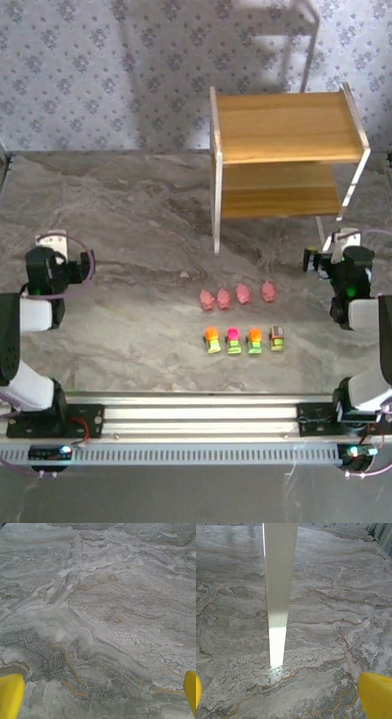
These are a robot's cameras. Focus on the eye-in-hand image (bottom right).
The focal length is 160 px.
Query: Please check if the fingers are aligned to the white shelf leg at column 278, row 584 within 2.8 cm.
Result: nope
